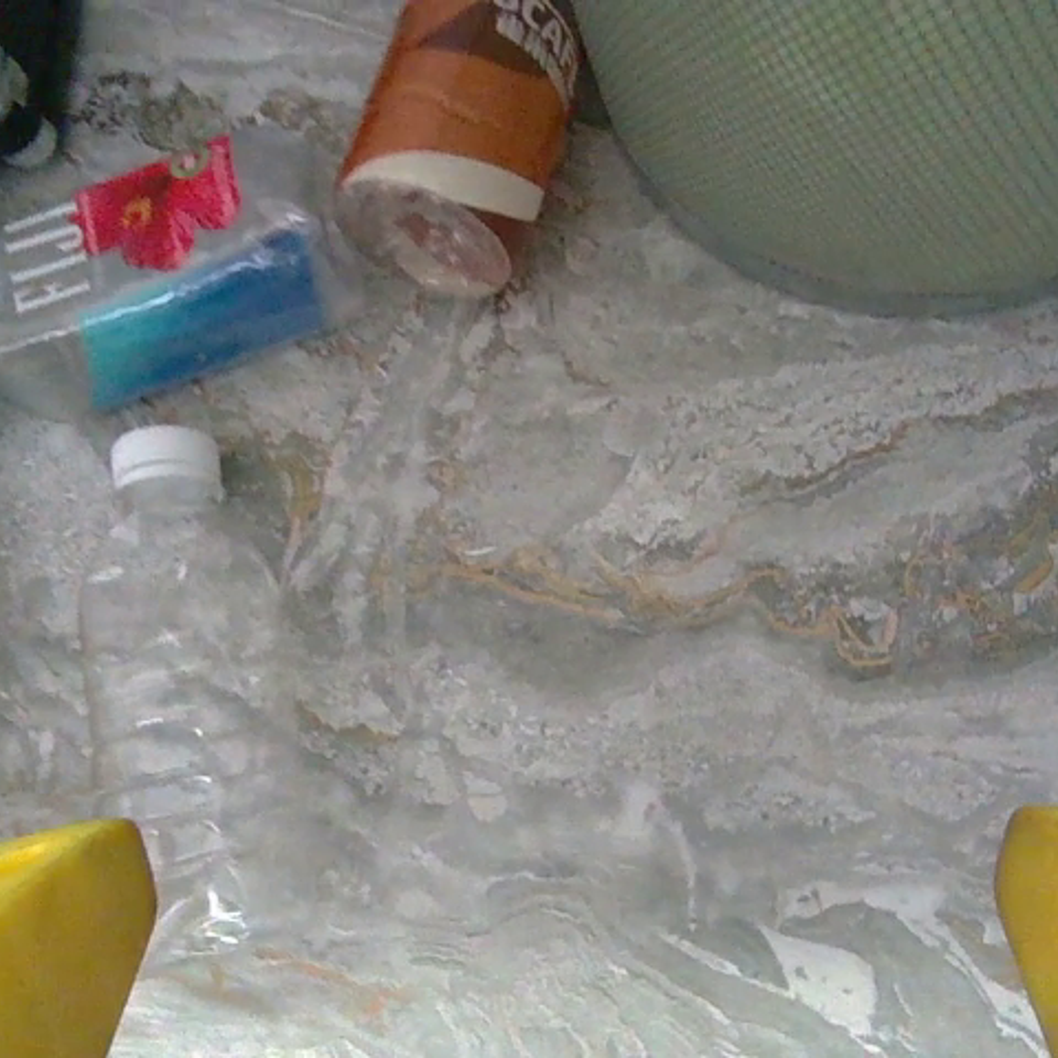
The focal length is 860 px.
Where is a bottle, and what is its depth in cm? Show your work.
Position in the image: (195, 263)
Opposite edges: (111, 179), (185, 382)
Size in pixels = √((185 − 111)² + (382 − 179)²) = 216 px
Real size ≈ 6.5 cm
Depth = focal length × real size ÷ size in pixels = 860 × 6.5 ÷ 216 = 25.9 cm
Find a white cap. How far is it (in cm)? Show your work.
Position in the image: (150, 452)
Opposite edges: (111, 457), (218, 455)
Size in pixels = √((218 − 111)² + (457 − 455)²) = 107 px
Real size ≈ 3.2 cm
Depth = focal length × real size ÷ size in pixels = 860 × 3.2 ÷ 107 = 25.7 cm
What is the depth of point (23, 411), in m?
0.31
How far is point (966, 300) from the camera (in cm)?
25.8
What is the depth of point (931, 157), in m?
0.18
